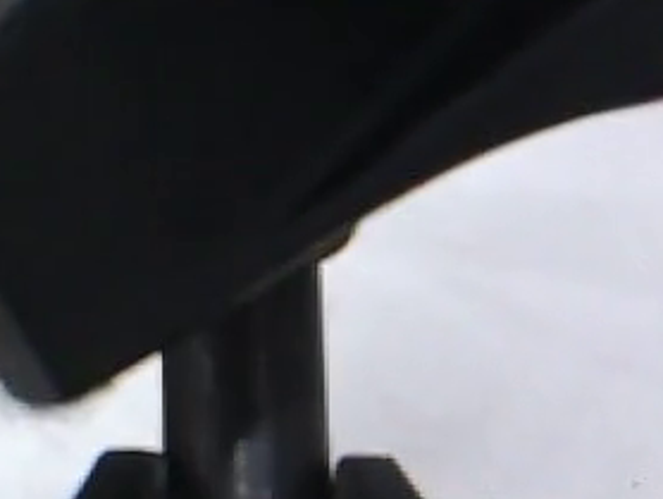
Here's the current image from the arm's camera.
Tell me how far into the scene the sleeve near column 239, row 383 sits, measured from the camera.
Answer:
approx. 0.113 m
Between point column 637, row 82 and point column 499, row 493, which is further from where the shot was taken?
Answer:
point column 499, row 493
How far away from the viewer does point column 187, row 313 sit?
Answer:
approx. 0.084 m
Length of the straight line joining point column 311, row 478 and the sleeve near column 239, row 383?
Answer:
approx. 0.012 m
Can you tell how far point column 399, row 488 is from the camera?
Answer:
approx. 0.109 m
